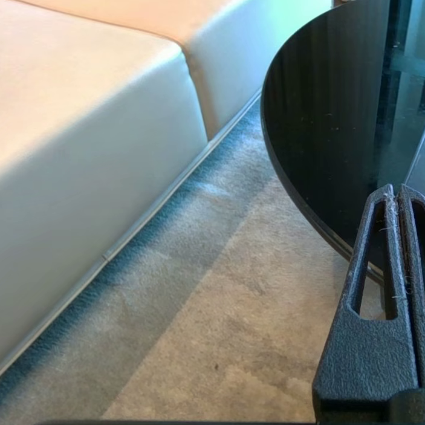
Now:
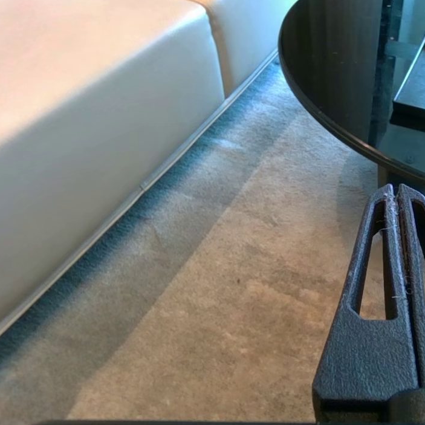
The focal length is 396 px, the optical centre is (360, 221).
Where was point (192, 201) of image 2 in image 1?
[168, 261]
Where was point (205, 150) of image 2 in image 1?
[187, 196]
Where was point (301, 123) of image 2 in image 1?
hidden
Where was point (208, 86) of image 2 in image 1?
[186, 132]
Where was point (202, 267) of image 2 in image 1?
[175, 348]
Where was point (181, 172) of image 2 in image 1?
[158, 225]
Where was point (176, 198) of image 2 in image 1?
[150, 258]
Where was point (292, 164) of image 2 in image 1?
[283, 215]
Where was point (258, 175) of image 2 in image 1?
[245, 228]
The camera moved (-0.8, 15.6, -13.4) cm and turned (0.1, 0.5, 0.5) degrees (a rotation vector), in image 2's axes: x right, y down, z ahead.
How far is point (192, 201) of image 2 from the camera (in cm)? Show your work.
In image 1: (168, 261)
Lens distortion: small
Without the rotation = (168, 261) rotated by (-0.1, -0.5, -0.5) degrees = (164, 264)
Shift in y = 264 - 201 = 63 px
Pixels from centre = 264 - 221 = 43 px
Depth = (focal length * move down - pixels from centre * move ahead) / shift = (396 * 15.6 - 43 * (-13.4)) / 63 = (6177.6 - (-576.2)) / 63 = 6753.8 / 63 = 107.2 cm
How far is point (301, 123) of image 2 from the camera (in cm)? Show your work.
In image 1: hidden, so can't triangulate
Depth by eye: about 129.6 cm
